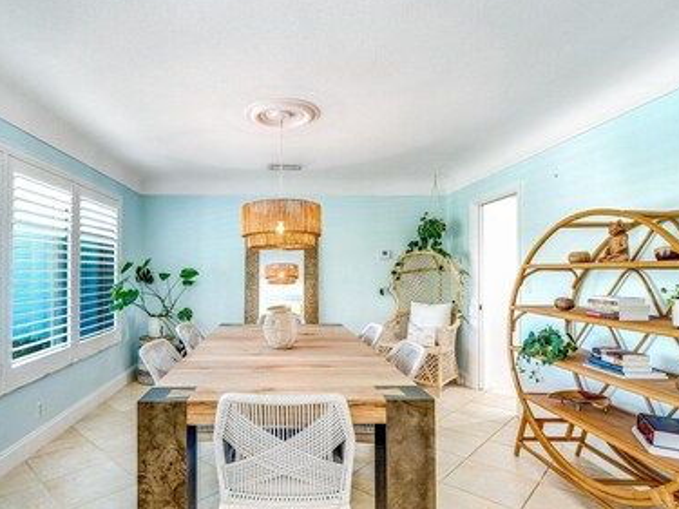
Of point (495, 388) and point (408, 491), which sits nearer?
point (408, 491)

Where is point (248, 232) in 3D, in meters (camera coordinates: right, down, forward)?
(-0.67, -0.15, 2.58)

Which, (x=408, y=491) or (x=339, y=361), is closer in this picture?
(x=408, y=491)

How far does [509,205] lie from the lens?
459 centimetres

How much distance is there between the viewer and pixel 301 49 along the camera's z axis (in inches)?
78.1

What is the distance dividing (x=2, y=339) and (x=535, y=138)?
14.1 feet

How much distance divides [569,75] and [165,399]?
283 centimetres

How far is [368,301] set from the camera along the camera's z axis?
17.0 ft

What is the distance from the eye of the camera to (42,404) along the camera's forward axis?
2.54 meters

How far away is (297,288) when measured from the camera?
4.96 m

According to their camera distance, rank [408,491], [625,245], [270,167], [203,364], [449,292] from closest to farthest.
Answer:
[408,491], [203,364], [625,245], [270,167], [449,292]

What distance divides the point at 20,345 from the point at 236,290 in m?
2.64

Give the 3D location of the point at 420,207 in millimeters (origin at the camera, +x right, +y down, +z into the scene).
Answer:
(975, -617, 5281)

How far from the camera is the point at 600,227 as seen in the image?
2.82 metres

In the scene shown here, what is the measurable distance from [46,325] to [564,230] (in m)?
4.02

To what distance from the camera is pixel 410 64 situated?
7.35ft

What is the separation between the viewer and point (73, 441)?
2.64 meters

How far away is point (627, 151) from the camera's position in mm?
2732

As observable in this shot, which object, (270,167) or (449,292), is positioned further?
(449,292)

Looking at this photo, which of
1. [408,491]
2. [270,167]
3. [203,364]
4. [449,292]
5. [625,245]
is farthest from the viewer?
[449,292]

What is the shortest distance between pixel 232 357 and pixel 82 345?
6.25 ft

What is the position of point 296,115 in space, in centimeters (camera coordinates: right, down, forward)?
(-36, -102, 278)

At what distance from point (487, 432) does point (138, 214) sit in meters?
4.38
